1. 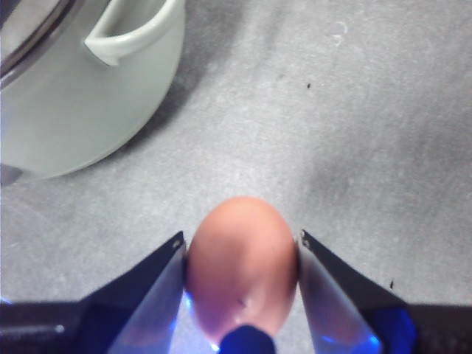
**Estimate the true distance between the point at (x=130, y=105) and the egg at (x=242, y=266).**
roughly 15.8 centimetres

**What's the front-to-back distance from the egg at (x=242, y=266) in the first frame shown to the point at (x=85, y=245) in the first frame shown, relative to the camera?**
roughly 16.4 centimetres

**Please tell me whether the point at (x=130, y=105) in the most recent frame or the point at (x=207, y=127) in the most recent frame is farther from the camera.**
the point at (x=207, y=127) in the most recent frame

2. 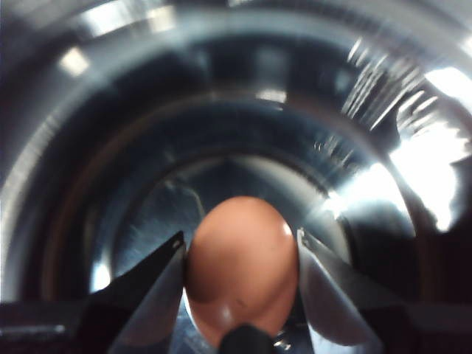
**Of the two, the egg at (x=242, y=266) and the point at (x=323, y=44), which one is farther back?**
the point at (x=323, y=44)

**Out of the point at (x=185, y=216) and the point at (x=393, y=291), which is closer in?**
the point at (x=393, y=291)

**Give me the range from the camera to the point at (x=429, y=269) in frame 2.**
roughly 14.7 centimetres

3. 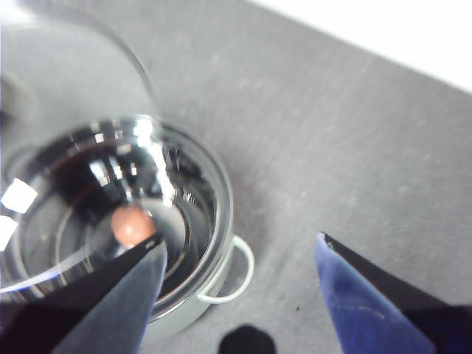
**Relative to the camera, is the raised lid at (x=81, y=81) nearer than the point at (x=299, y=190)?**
no

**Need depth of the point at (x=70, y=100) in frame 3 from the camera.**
roughly 58.3 centimetres

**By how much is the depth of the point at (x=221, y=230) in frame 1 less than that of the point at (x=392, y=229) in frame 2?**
3.8 centimetres

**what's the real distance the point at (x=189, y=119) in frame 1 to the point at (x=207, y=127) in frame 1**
roughly 1.7 centimetres

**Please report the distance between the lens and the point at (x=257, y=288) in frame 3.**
roughly 44.4 centimetres

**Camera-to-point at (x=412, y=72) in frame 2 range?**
roughly 12.4 centimetres

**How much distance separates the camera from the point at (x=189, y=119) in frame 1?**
roughly 28.4 centimetres

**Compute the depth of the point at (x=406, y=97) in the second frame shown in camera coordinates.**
roughly 13.1 centimetres

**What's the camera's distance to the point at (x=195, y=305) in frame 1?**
roughly 11.7 centimetres

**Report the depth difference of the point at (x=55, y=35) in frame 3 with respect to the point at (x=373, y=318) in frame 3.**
roughly 57.0 centimetres

